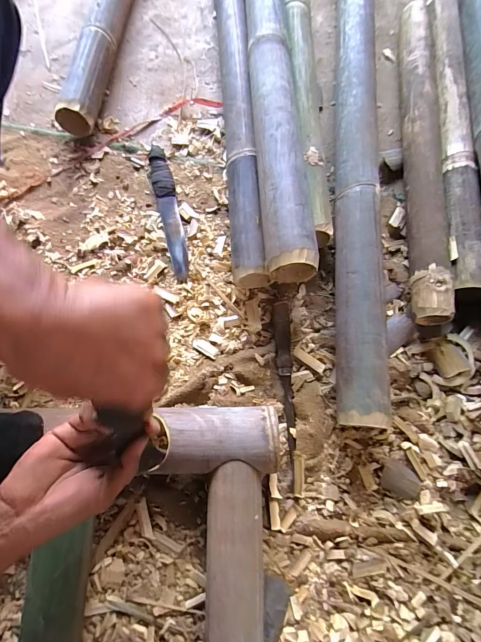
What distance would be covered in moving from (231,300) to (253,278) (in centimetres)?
5.0

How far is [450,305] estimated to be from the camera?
0.466 meters

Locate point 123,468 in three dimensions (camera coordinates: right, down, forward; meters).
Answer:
(-0.114, 0.144, 0.325)

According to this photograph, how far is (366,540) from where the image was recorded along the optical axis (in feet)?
1.435

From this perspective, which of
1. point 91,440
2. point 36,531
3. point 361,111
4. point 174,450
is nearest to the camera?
point 36,531

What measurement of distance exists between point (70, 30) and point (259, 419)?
0.873 m

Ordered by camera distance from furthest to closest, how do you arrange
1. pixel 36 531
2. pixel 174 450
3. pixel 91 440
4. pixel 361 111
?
1. pixel 361 111
2. pixel 174 450
3. pixel 91 440
4. pixel 36 531

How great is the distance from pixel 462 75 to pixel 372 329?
498 mm

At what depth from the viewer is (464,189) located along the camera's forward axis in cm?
52.8

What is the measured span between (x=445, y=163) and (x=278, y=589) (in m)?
0.672

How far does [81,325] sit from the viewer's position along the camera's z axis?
0.203 meters

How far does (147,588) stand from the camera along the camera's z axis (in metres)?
0.427

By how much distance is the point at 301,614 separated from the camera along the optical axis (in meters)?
0.415

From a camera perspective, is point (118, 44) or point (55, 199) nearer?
point (55, 199)

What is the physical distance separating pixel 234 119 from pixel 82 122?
266 mm

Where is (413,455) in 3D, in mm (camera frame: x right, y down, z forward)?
(235, 182, 462)

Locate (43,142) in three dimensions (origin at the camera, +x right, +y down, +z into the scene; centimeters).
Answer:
(-36.7, -33.3, 61.5)

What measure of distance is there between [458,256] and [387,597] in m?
0.467

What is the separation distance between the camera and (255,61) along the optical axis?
531mm

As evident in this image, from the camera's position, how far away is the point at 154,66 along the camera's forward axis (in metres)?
0.673

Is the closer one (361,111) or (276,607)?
(276,607)

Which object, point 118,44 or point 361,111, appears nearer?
point 361,111

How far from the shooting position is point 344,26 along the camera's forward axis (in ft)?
2.040
